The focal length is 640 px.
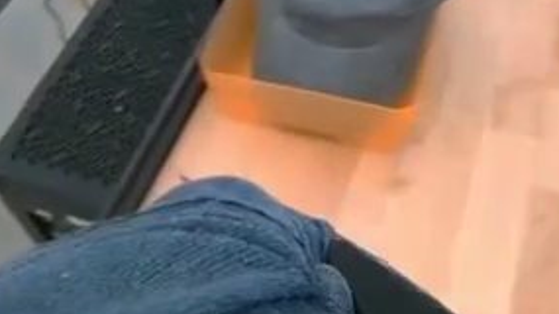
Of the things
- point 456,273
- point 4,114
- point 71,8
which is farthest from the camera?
point 71,8

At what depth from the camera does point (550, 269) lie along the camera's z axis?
49.7 cm

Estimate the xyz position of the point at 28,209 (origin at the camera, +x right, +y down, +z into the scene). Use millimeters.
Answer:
(-383, 79, 942)

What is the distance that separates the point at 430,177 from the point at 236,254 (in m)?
0.486

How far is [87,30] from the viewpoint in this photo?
1057 mm

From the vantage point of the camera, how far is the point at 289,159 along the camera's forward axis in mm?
559

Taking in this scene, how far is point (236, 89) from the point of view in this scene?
1.789ft

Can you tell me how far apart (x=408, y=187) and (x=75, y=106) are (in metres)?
0.607

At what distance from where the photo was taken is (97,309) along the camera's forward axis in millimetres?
71

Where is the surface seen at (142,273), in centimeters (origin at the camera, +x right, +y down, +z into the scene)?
(-1.6, 1.4, 7.4)

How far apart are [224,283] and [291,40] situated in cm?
50.2

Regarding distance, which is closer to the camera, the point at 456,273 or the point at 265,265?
the point at 265,265

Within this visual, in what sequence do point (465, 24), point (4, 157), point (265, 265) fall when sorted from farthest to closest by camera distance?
point (4, 157)
point (465, 24)
point (265, 265)

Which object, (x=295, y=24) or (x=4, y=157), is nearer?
(x=295, y=24)

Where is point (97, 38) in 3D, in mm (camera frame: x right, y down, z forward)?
(-307, -199, 1046)

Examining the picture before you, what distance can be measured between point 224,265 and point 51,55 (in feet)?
6.283

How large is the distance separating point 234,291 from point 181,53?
973 mm

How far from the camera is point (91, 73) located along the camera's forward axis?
3.283ft

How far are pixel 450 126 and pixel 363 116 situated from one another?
9.6cm

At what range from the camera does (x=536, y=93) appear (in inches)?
23.46

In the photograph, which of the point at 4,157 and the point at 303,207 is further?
the point at 4,157

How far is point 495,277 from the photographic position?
1.619ft

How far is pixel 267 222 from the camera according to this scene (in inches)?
3.23
